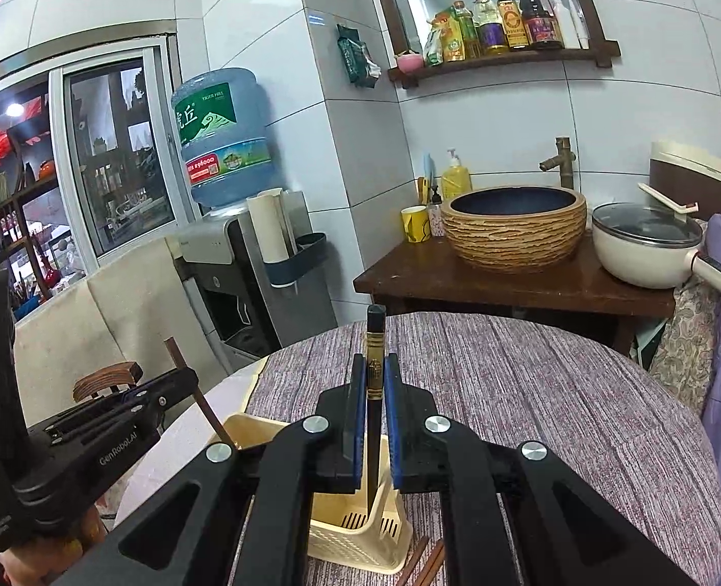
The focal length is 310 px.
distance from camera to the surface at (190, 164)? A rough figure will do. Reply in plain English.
It's about 717 mm away.

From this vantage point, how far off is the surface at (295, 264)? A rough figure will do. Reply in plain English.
About 767 mm.

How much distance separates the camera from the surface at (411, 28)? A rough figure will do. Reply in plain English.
I'd say 796 mm.

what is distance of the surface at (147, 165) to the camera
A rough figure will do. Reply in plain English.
About 824 mm from the camera.

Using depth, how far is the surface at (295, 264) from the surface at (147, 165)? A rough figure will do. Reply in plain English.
Estimated: 673 mm.

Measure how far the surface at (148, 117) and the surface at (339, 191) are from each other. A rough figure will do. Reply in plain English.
It comes to 755 mm.

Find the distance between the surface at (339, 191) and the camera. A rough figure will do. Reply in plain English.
About 813 mm.

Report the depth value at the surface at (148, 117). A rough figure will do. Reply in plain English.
Roughly 773 mm.

